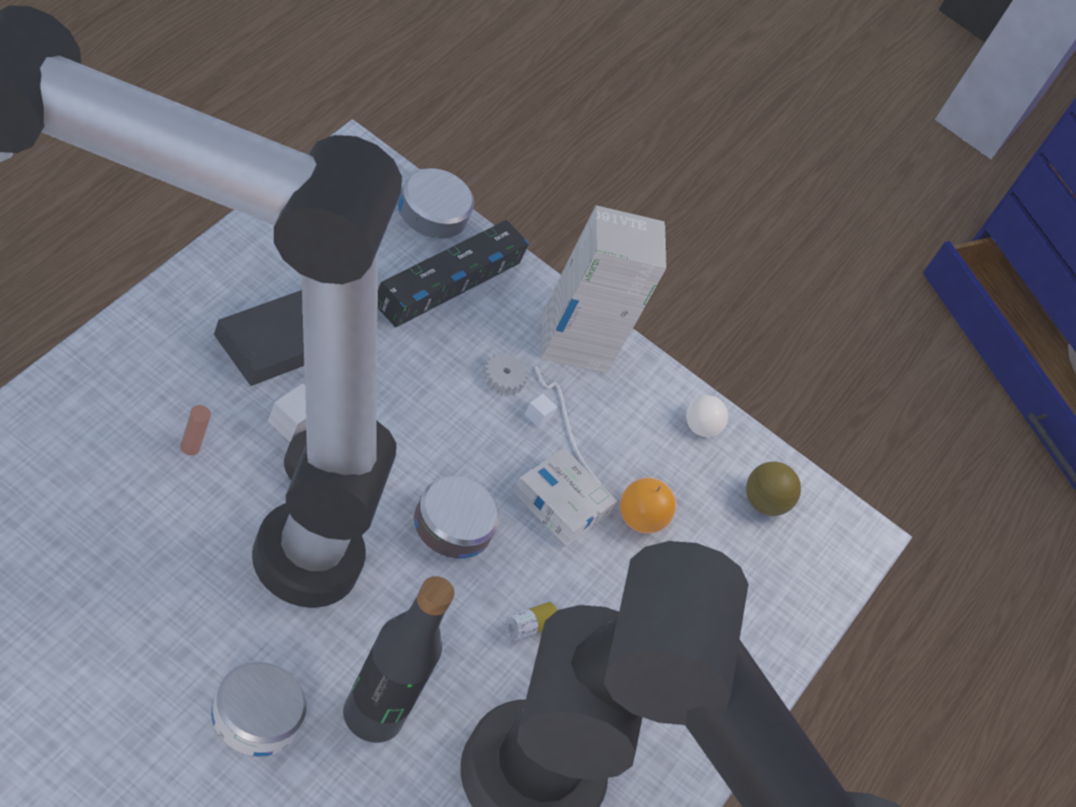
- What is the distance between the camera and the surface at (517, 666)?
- 2.03m or so.
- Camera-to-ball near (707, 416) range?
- Maybe 2.26m.
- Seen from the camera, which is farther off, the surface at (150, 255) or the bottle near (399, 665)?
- The surface at (150, 255) sits farther back.
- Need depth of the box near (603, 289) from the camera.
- Roughly 2.19m.
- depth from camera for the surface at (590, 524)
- 2.15m or so.
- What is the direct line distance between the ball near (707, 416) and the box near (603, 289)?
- I'd say 0.19m.
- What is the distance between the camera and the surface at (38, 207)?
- It's about 3.11m away.
